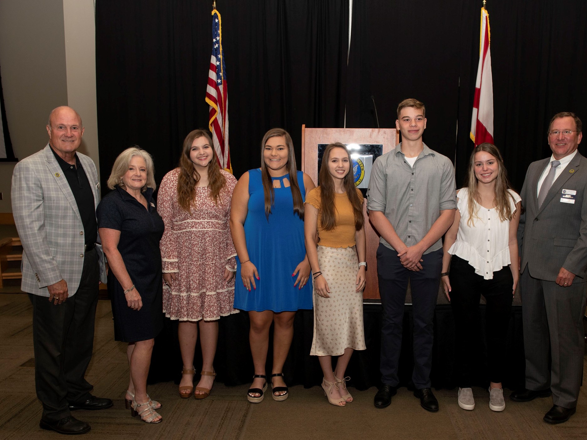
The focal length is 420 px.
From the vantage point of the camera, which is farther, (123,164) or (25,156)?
(25,156)

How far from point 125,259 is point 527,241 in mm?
2360

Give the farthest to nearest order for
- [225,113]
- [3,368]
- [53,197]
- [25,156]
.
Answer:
[25,156] → [225,113] → [3,368] → [53,197]

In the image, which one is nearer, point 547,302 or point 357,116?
point 547,302

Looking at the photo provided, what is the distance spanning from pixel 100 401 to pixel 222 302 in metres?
0.99

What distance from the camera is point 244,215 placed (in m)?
2.60

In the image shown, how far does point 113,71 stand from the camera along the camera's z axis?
490 centimetres

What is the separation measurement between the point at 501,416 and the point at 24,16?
776 cm

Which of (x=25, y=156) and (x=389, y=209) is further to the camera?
(x=25, y=156)

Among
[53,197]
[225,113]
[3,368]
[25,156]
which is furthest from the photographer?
[25,156]

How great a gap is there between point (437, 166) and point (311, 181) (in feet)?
2.55

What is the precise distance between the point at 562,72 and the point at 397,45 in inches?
71.0

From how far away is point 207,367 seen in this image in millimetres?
2814

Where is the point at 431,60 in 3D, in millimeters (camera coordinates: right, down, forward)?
(1483, -1721, 4543)

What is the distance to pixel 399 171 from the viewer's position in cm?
250

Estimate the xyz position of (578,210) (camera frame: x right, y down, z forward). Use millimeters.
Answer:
(1597, -54, 2351)

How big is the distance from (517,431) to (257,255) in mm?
1789

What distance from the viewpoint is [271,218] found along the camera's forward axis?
8.49 ft

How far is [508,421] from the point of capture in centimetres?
247

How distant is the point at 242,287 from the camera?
2.65 m

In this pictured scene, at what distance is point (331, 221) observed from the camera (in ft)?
8.12

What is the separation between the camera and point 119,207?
2.30 metres

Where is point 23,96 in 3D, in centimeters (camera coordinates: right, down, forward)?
(-417, -192, 664)
